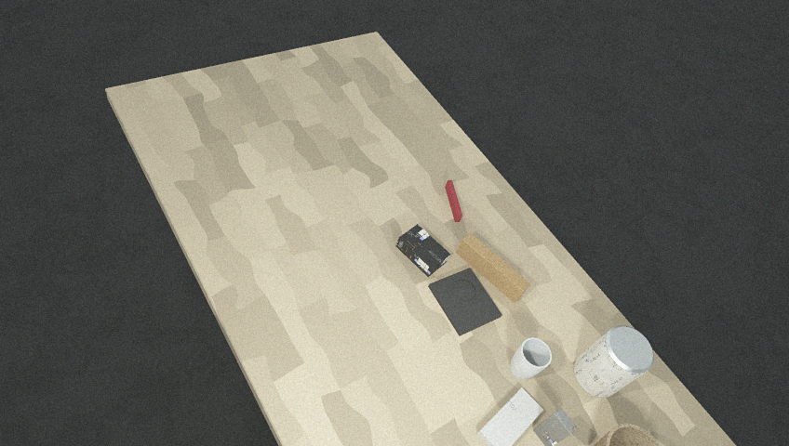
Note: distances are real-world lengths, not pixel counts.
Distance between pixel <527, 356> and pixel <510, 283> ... 120mm
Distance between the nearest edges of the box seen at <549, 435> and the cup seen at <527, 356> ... 63mm
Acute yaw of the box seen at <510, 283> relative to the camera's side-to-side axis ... 43°
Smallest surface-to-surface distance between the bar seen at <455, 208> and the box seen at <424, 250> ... 81mm
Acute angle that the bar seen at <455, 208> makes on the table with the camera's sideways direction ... 80°
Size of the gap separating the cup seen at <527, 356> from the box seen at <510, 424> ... 16mm
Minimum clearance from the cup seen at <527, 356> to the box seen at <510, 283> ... 92mm
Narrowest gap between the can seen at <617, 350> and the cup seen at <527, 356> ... 65mm
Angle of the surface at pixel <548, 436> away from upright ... 0°
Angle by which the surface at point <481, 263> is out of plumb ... 1°
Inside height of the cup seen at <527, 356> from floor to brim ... 56mm
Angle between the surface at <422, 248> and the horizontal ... 0°
